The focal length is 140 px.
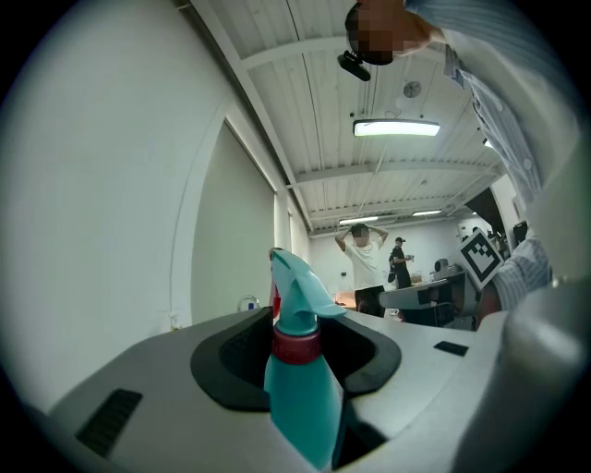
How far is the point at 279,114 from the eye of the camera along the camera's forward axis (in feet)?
4.54

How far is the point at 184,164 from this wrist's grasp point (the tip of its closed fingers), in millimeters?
769

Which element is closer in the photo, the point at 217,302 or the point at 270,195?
the point at 217,302

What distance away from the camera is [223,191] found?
1.06 m

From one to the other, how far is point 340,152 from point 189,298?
2.58m

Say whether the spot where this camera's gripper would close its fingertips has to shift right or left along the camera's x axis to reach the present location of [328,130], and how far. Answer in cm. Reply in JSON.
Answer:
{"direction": "right", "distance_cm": 44.9}

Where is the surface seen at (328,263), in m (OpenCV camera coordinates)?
(1.077, 0.877, 4.470)

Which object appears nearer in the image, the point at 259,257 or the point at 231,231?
the point at 231,231

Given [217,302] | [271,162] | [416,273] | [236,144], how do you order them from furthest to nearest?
[416,273] → [271,162] → [236,144] → [217,302]

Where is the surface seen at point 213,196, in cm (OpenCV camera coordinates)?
(-61.4, -30.8, 93.7)

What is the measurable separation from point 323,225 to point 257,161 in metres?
3.16

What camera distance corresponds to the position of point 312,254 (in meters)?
4.63

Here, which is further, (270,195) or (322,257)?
(322,257)

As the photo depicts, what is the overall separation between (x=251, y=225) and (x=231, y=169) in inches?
24.43

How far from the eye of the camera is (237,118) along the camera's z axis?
43.57 inches

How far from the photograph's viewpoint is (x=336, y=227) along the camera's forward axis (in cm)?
445.3

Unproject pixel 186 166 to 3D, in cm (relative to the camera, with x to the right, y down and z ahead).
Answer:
(-51.7, -33.6, 52.2)

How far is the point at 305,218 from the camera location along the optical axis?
4257 millimetres

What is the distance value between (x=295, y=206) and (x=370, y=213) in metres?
2.46

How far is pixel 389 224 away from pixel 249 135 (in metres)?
4.66

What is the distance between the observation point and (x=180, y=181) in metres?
0.49

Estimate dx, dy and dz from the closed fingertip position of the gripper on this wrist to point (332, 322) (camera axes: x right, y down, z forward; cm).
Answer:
(1.6, 0.1, -3.2)

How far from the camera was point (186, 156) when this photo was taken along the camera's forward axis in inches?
20.40

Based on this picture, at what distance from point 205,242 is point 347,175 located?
248.1 cm

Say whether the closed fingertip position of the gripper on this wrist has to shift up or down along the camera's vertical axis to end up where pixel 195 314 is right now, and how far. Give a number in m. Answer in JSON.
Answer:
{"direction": "down", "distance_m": 0.370}

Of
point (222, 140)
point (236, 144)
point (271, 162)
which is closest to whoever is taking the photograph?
point (222, 140)

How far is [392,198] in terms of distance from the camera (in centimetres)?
347.1
